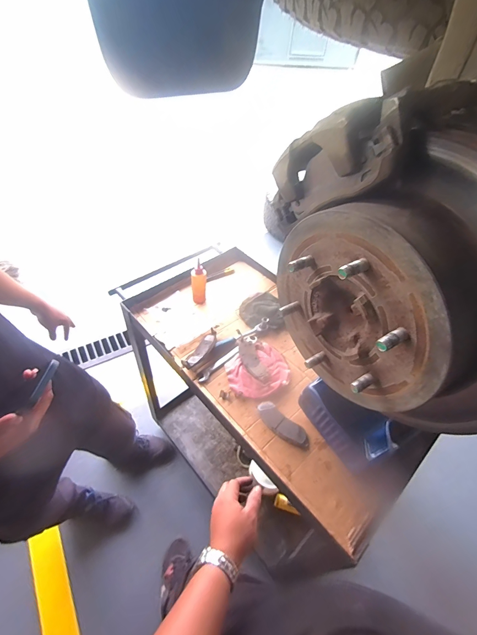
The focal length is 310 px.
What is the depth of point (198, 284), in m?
0.910
